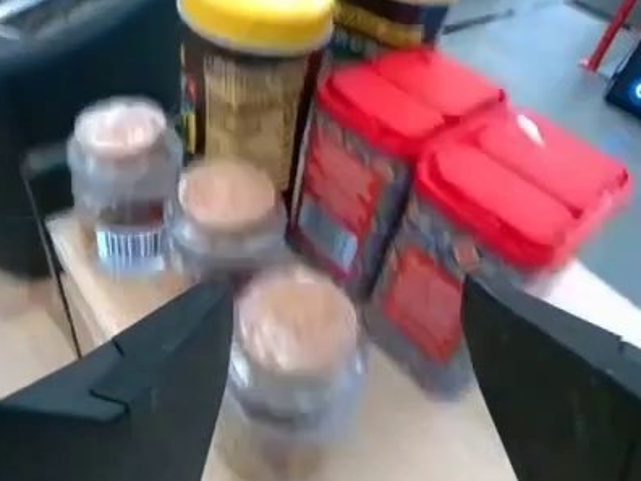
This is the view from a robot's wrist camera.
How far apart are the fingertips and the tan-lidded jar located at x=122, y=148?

roughly 10 cm

